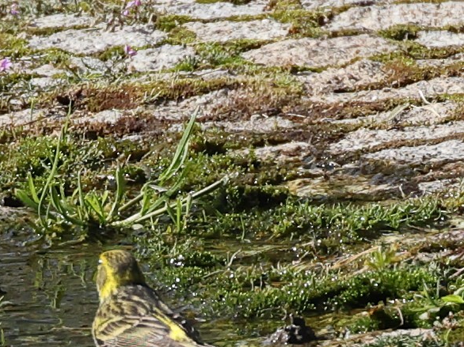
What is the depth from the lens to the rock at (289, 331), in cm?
590.6
